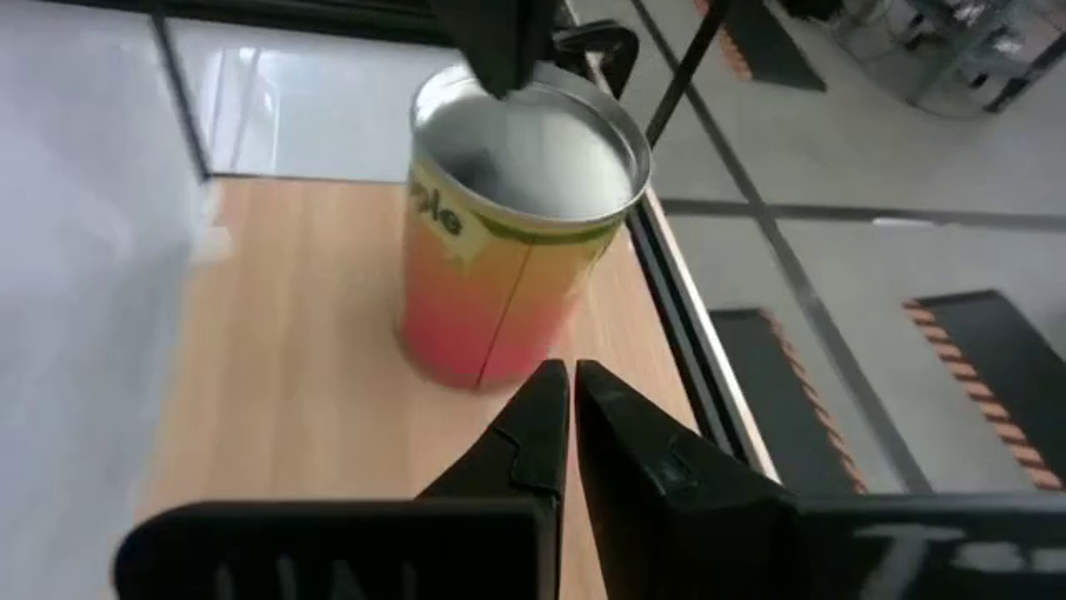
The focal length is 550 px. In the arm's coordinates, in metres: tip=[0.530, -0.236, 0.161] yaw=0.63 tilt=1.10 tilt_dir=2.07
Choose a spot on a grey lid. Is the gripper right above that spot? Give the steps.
Grey lid: at (542, 150)
Spot straight below the gripper: (467, 576)
Offset right in the image ≈ -0.009 m (measured parallel to the ground, though from here the point appears right of the landing spot)
Offset up in the image ≈ 0.071 m
Image right, in the arm's axes = (cos(yaw), sin(yaw)) = (cos(0.63), sin(0.63)) = (0.808, 0.589)
Image up, in the arm's axes = (-sin(yaw), cos(yaw)) = (-0.589, 0.808)
Move = offset right · image right + offset up · image up = -0.009 · (0.808, 0.589) + 0.071 · (-0.589, 0.808) = (-0.049, 0.052) m
New position = tip + move = (0.530, -0.236) + (-0.049, 0.052) = (0.481, -0.184) m
Length of the move = √((-0.049)² + 0.052²) = 0.071 m
Lined up (within 0.02 m)? 0.071 ≥ 0.02, so no
